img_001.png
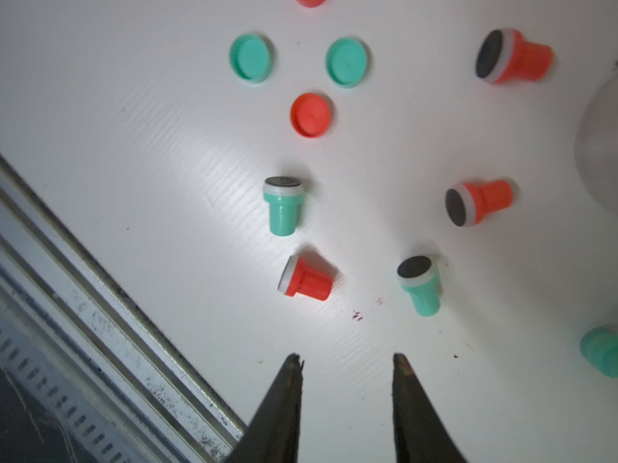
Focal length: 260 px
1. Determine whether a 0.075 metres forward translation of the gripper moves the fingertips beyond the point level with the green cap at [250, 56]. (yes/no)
No
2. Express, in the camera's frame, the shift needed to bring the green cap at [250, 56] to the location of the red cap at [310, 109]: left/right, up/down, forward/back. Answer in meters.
0.040 metres to the right / 0.032 metres down / 0.002 metres forward
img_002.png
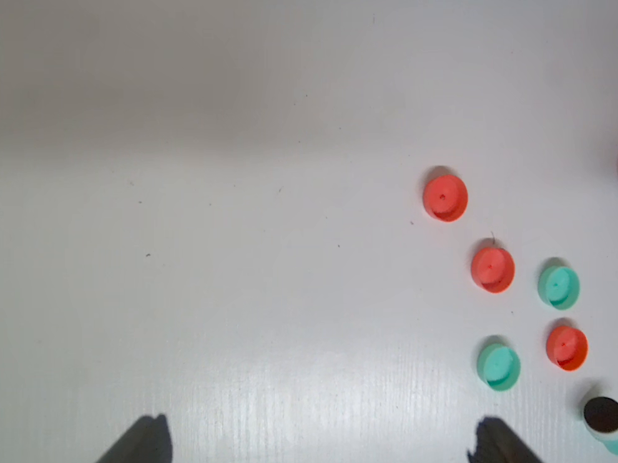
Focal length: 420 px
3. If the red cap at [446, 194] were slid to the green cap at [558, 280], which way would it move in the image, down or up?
Down
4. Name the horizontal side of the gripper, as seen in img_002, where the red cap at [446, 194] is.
Right
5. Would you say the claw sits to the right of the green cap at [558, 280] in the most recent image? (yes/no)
No
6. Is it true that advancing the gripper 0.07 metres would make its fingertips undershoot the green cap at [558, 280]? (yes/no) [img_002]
Yes
